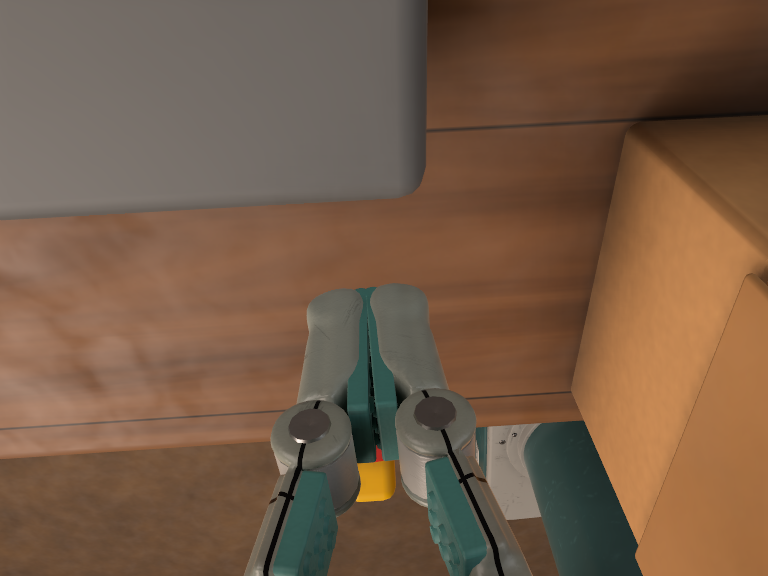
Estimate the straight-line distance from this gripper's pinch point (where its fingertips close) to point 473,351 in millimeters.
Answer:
164

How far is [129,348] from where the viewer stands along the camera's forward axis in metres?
0.26

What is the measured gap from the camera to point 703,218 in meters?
0.17

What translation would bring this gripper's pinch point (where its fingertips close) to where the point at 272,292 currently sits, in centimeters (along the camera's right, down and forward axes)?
(-4.5, -1.0, 13.0)

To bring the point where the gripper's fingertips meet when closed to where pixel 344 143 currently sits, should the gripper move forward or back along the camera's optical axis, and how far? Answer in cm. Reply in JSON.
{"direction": "forward", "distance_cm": 2.3}

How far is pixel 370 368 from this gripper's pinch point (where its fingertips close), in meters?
0.01

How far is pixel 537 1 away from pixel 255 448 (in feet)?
4.59

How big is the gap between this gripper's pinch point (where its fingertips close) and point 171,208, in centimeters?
7.1

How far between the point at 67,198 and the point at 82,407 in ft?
0.56

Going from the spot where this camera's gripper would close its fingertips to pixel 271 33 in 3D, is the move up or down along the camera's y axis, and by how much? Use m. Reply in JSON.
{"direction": "up", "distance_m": 0.067}

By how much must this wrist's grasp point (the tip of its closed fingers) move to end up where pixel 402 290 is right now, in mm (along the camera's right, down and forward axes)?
(6, -11, 0)

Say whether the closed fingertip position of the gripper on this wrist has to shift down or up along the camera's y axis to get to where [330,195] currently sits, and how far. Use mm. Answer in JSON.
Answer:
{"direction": "up", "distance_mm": 36}

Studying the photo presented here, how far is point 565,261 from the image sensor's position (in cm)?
24.9

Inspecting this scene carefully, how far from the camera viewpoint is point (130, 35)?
0.413 feet

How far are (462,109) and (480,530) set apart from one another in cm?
16.3

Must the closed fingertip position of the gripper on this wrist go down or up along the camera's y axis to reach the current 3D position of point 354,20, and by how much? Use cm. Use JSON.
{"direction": "up", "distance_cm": 7.0}

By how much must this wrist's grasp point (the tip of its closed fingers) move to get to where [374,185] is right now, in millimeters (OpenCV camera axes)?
(0, -38, 31)

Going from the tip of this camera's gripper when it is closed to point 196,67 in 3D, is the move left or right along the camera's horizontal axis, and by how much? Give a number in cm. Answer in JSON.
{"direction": "left", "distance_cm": 3.9}

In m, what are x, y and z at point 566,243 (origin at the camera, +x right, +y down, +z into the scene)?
(0.076, -0.018, 0.244)

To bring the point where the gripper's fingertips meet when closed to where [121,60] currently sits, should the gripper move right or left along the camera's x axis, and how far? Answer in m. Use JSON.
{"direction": "left", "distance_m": 0.055}
